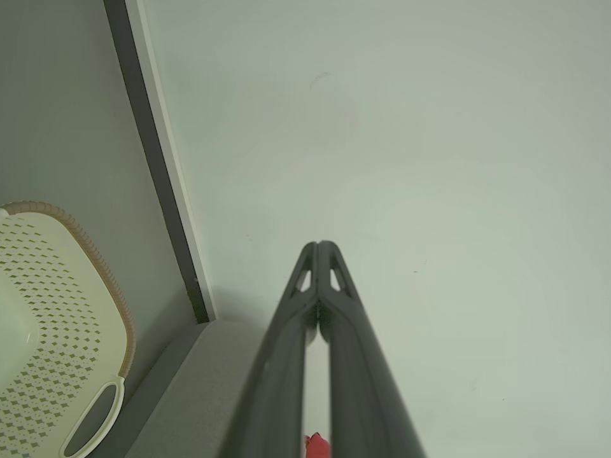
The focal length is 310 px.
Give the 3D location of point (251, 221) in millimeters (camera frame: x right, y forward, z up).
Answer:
(-127, 742, 18)

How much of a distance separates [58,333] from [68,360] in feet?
0.155

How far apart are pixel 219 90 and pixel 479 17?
1.408 ft

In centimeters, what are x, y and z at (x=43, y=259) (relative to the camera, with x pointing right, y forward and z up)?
(-34.6, 40.7, -4.0)

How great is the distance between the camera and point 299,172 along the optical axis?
631mm

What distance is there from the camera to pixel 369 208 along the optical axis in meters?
0.609

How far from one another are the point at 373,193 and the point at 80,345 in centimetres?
54.4

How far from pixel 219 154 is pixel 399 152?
360 millimetres

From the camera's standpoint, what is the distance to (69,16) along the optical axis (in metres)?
0.497

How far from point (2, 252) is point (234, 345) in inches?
17.53

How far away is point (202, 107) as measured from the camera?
23.61 inches

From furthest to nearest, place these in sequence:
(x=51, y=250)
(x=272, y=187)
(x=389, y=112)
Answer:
(x=272, y=187)
(x=389, y=112)
(x=51, y=250)

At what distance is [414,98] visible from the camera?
503 millimetres

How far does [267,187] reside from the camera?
0.688m

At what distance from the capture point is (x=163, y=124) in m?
0.627

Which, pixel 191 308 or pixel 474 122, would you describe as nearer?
pixel 474 122

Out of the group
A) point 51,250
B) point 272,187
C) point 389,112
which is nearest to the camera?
point 51,250

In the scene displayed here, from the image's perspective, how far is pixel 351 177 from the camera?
1.941 feet

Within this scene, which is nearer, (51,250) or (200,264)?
(51,250)

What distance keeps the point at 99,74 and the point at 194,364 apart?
59.2cm

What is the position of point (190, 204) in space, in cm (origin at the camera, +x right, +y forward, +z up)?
(-26.9, 73.9, 5.7)

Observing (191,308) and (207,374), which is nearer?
(207,374)

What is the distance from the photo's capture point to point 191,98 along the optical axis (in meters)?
0.590
